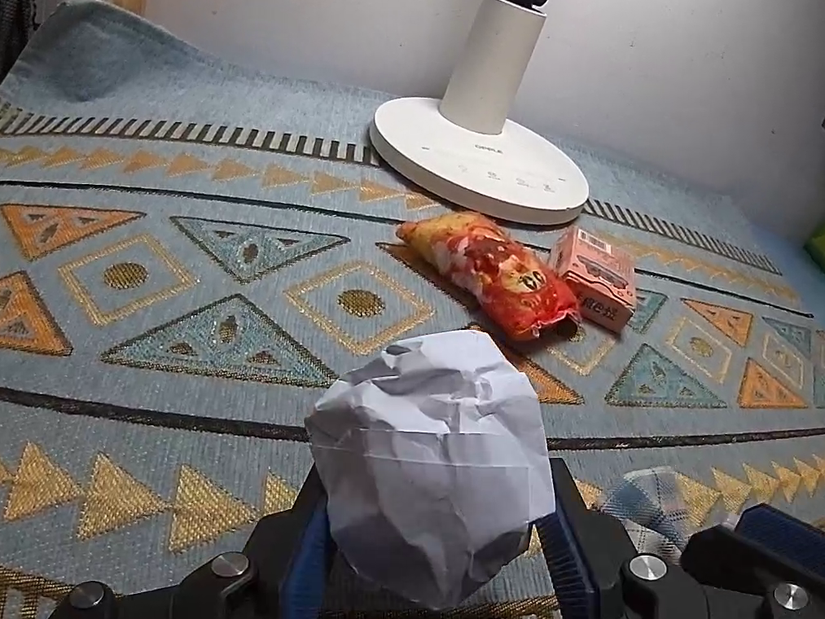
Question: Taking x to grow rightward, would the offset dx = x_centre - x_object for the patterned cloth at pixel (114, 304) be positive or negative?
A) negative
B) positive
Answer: B) positive

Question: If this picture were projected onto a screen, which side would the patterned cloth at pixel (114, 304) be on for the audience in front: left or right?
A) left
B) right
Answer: A) left

